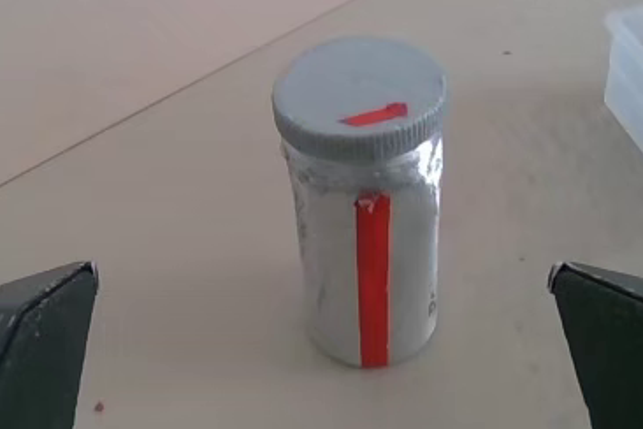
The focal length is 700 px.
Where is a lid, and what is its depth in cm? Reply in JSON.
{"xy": [359, 101], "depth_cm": 18.1}
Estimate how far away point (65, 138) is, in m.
0.366
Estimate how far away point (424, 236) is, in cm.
20.7
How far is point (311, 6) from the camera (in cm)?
42.0
